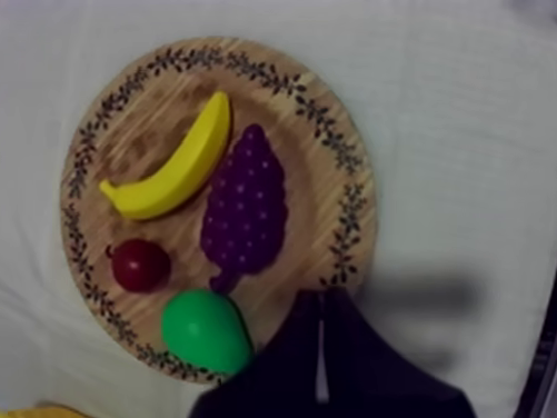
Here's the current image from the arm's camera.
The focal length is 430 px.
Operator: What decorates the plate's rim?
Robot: A dark leafy vine pattern runs around the rim.
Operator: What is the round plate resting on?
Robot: The round plate is on a white cloth-like surface.
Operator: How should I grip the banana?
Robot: Gently, across its middle.
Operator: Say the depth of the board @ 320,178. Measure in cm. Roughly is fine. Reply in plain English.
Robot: It's about 36 centimeters away.
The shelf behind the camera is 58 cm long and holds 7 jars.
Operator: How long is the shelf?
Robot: 58 cm
